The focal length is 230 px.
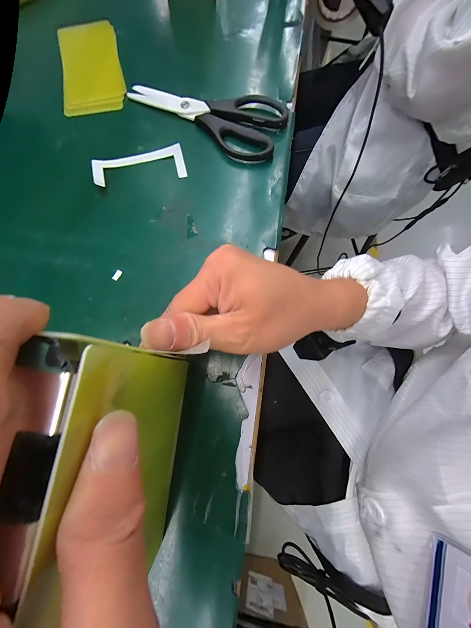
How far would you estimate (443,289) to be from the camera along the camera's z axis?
21.9 cm

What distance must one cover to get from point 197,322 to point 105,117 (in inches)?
12.01

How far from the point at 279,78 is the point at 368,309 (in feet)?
1.283

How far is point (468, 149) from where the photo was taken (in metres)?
0.440

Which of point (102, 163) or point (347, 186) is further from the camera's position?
point (347, 186)

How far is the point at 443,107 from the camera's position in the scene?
0.334 m

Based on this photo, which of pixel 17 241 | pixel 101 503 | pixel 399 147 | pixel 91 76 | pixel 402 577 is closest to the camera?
pixel 101 503

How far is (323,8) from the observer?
0.420 metres

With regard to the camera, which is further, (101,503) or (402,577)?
(402,577)

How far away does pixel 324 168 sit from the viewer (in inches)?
18.75

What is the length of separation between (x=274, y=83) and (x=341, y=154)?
0.647 feet

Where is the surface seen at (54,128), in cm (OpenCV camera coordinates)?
(-21.2, -21.6, 26.7)

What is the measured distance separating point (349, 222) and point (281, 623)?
1.001m

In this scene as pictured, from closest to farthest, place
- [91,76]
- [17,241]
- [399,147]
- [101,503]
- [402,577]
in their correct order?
[101,503] → [402,577] → [17,241] → [91,76] → [399,147]

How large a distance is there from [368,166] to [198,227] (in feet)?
1.418

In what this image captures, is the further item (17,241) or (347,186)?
(347,186)

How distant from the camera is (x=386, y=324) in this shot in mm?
181

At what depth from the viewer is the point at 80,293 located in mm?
215

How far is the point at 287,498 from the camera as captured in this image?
33.1cm

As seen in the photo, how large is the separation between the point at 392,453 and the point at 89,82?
515 mm

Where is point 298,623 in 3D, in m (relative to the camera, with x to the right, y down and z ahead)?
(0.158, 0.775, 0.574)

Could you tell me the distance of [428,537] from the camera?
181mm

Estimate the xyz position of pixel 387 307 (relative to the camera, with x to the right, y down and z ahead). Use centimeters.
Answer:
(11.4, -0.5, 17.1)
